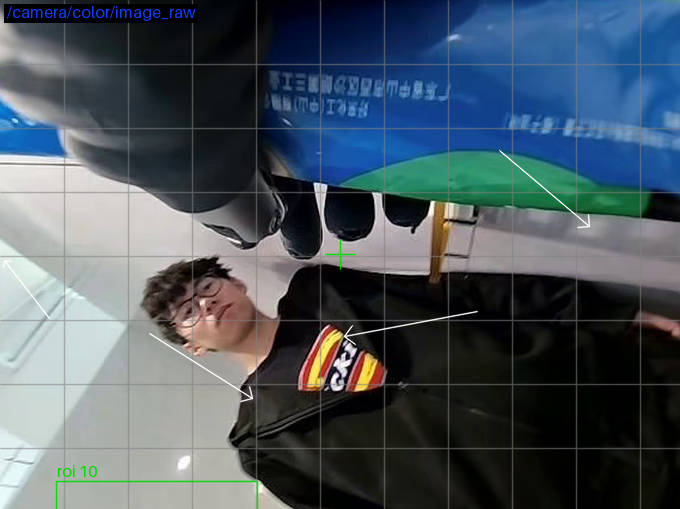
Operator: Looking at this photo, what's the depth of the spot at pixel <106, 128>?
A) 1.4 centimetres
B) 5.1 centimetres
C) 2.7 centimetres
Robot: B) 5.1 centimetres
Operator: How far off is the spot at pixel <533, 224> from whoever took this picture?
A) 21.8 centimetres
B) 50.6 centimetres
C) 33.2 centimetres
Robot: B) 50.6 centimetres
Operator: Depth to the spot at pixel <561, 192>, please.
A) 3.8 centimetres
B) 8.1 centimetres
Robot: B) 8.1 centimetres
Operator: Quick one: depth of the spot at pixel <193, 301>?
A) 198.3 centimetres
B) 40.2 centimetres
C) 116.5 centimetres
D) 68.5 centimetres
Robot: D) 68.5 centimetres
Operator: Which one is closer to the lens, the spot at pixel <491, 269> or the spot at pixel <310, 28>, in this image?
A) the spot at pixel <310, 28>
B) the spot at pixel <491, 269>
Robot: A) the spot at pixel <310, 28>
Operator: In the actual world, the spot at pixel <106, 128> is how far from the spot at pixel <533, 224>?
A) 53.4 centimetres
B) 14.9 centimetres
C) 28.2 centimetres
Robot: A) 53.4 centimetres
